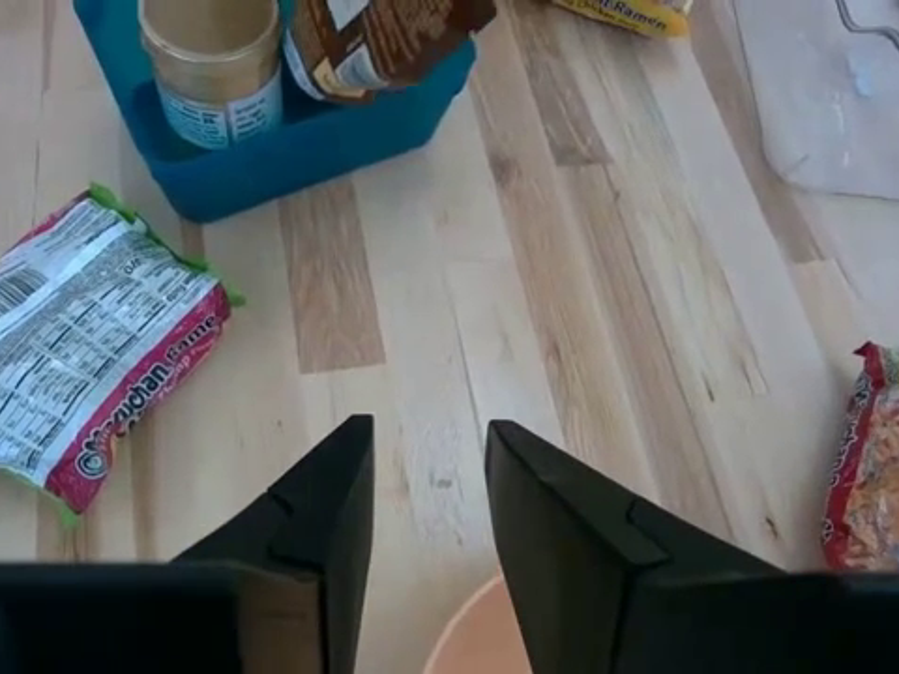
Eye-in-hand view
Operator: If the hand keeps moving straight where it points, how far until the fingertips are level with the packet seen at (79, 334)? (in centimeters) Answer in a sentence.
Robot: The axial distance from the jaws to the packet seen at (79, 334) is 15.5 cm.
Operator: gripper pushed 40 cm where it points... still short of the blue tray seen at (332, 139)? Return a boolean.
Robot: false
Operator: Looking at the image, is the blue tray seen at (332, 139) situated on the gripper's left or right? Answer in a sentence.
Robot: To bring the tool in line with the blue tray seen at (332, 139), nudge it left.
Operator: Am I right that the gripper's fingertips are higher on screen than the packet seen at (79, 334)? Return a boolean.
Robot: False.
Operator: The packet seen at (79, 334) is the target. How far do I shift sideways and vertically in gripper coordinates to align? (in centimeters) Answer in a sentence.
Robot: To line the gripper up with the packet seen at (79, 334) in its own frame, it should move 14.2 cm to the left and 3.6 cm down.
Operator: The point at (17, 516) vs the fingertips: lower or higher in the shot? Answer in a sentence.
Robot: In the shot, the point at (17, 516) appears lower than the fingertips.
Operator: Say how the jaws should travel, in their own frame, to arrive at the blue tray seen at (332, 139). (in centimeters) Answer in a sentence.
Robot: In the end effector's own frame, reaching the blue tray seen at (332, 139) takes a move of 3.5 cm to the left, 4.2 cm up and 24.5 cm forward.
